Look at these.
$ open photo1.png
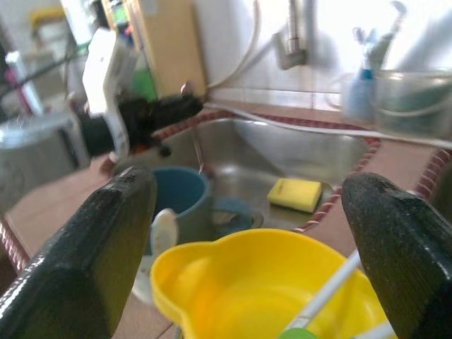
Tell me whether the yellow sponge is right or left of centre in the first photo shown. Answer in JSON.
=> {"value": "right"}
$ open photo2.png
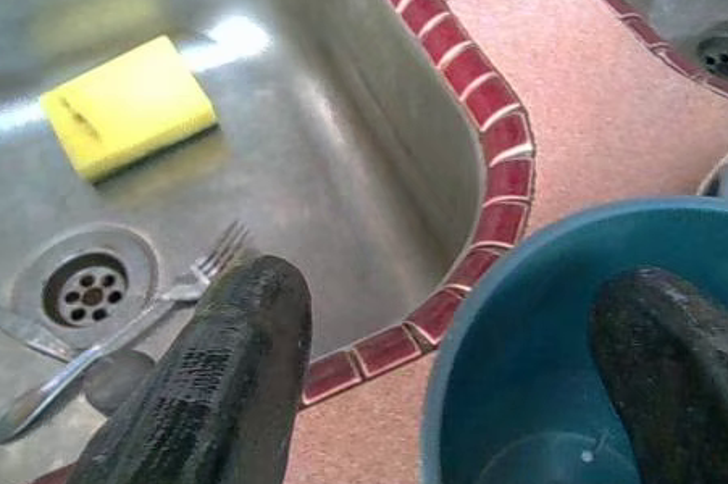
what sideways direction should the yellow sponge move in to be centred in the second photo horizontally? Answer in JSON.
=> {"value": "right"}
